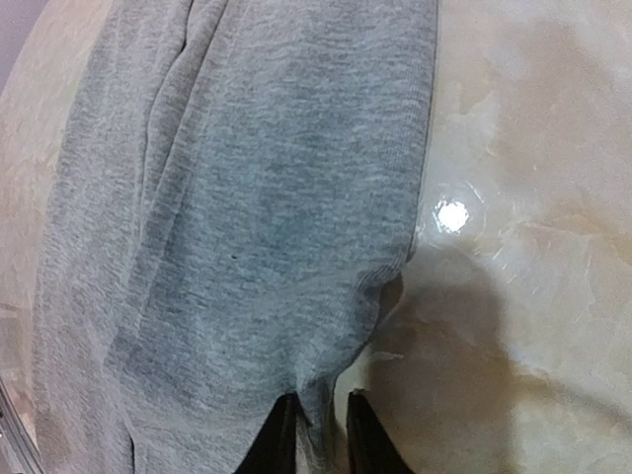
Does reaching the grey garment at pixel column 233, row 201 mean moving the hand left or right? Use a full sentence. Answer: The side of the gripper that the grey garment at pixel column 233, row 201 is on is the left.
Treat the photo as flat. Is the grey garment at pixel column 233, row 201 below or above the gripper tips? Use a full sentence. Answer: The grey garment at pixel column 233, row 201 appears above the gripper tips in the photo.
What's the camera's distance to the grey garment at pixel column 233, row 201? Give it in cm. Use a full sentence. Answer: From the lens, the grey garment at pixel column 233, row 201 is about 11 cm away.
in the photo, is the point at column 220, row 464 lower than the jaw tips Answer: Yes.
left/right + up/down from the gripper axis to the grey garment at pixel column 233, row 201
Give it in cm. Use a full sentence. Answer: In the end effector's frame, pointing the fingers straight at the grey garment at pixel column 233, row 201 calls for a shift of 3 cm left and 5 cm up.
